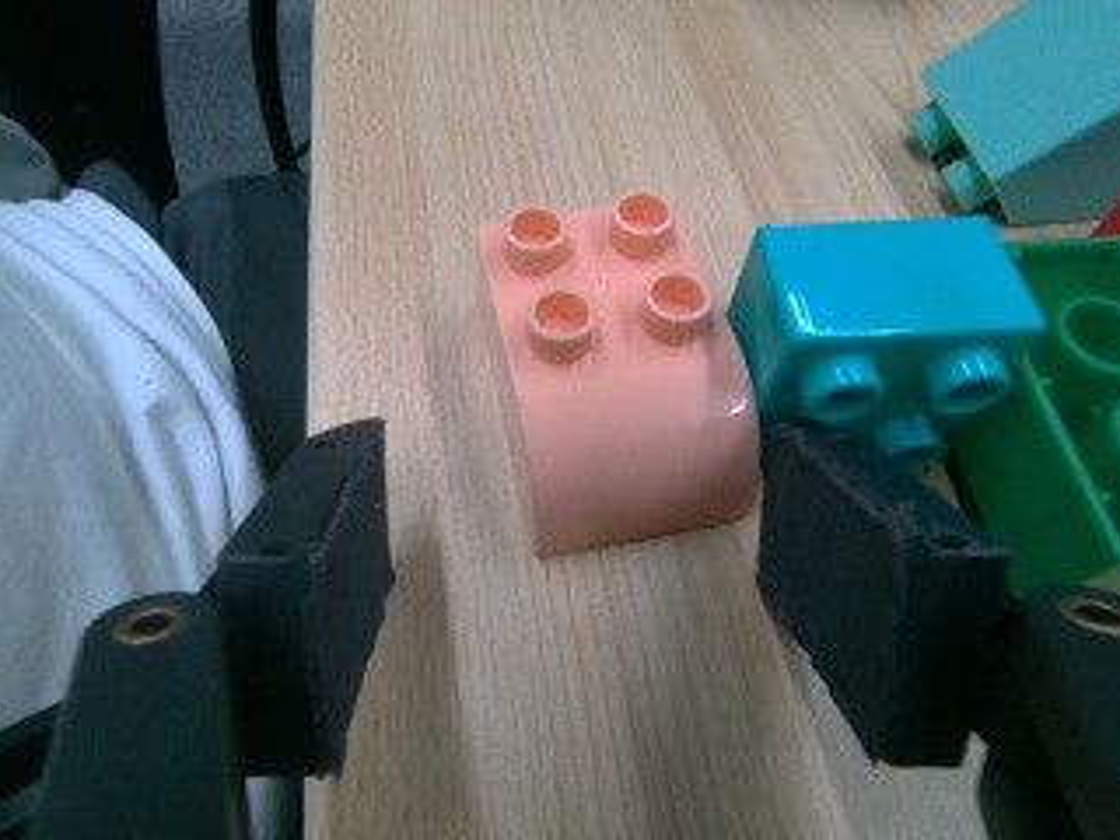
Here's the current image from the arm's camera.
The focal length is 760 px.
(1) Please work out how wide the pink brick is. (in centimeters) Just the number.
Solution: 3.1
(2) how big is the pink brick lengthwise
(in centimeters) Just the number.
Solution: 5.1
